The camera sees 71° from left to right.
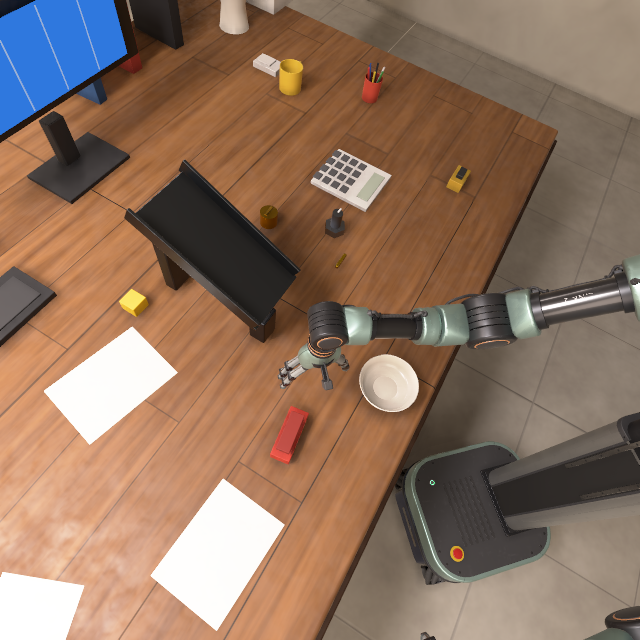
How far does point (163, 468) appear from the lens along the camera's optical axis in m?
1.055

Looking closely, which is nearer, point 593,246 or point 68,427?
point 68,427

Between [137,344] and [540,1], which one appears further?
[540,1]

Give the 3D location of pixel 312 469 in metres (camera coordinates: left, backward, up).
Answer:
(0.018, -1.093, -0.367)

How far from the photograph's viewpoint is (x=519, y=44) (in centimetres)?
333.2

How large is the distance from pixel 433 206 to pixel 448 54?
2.538 metres

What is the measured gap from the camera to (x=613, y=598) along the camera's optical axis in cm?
174.0

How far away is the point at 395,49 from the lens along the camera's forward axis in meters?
3.364

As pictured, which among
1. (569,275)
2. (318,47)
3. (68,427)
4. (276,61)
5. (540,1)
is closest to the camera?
(68,427)

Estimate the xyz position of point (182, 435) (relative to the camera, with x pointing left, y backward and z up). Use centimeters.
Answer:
(33.8, -109.6, -28.4)

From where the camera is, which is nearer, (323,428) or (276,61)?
(323,428)

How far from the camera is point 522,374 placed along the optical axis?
2.165 meters

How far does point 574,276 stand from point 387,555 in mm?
1817

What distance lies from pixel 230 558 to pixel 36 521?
16.95 inches

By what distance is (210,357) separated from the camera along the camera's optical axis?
3.940ft

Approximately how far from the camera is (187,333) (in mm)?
1226

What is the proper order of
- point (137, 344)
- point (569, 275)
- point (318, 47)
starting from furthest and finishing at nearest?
point (569, 275), point (318, 47), point (137, 344)

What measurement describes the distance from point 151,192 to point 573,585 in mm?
2138

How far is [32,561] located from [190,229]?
78.0 centimetres

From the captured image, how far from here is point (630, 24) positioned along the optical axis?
292.6 cm

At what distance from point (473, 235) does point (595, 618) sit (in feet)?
5.021

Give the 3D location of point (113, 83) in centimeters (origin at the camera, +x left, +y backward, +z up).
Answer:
(77.6, -167.5, 88.8)

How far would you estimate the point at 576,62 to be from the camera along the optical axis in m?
3.233
